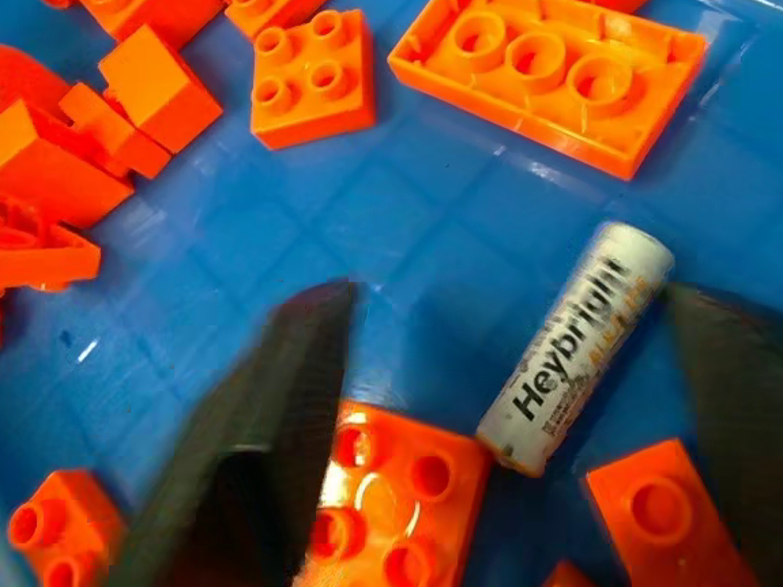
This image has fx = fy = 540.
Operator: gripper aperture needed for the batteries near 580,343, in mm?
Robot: 14 millimeters
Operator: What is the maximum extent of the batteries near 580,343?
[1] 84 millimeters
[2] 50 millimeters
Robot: [2] 50 millimeters
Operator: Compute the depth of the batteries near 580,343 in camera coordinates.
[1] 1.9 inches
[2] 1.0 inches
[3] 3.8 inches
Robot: [3] 3.8 inches
